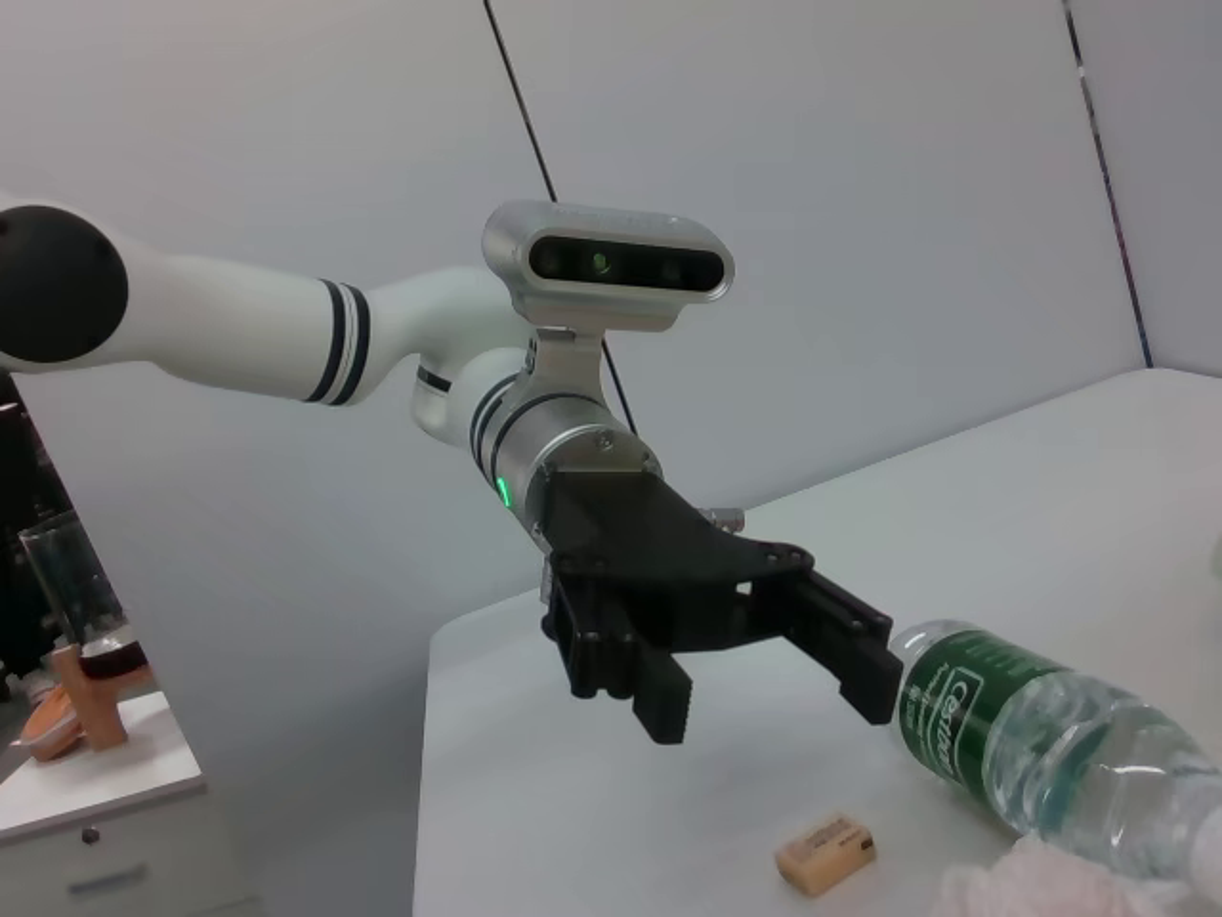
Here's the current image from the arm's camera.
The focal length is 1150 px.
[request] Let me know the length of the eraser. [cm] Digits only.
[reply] 3.6
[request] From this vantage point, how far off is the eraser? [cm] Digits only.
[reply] 43.5
